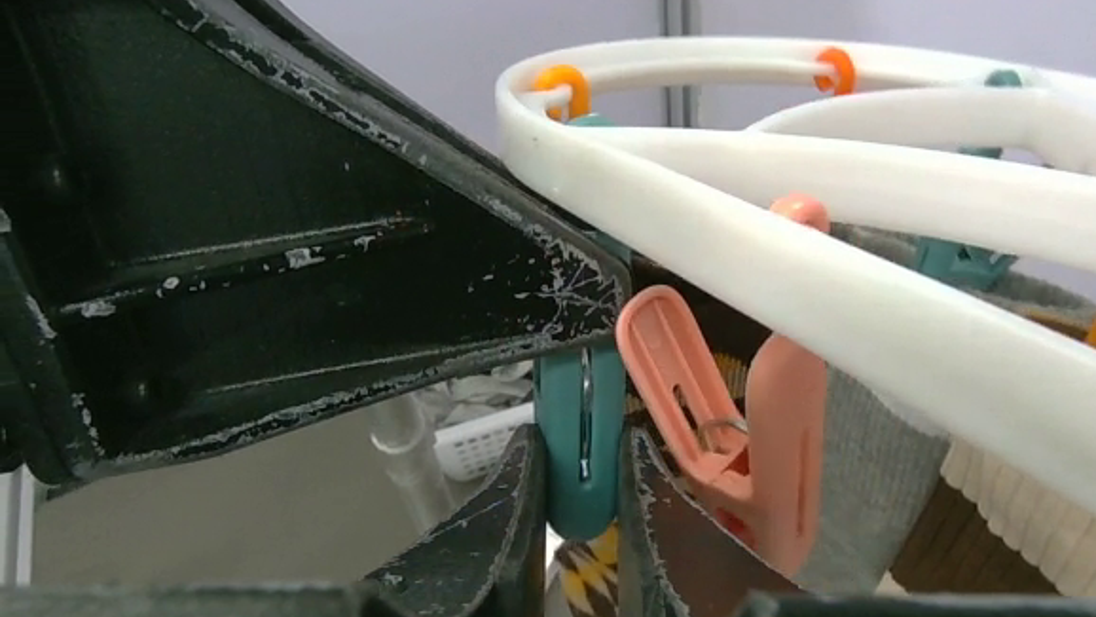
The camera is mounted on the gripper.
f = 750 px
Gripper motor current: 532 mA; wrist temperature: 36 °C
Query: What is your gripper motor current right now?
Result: My gripper motor current is 532 mA.
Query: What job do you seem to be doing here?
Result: Handling pegs on a laundry hanger
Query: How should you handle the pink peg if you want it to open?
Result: Squeeze its two handle ends together gently, without twisting it.
Query: Tell me the distance between the camera and the teal clip at column 581, row 424.
Result: approximately 12.9 centimetres
Query: Any idea how wide the teal clip at column 581, row 424 is?
Result: approximately 1.3 centimetres
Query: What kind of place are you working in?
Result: Indoors, by pale walls
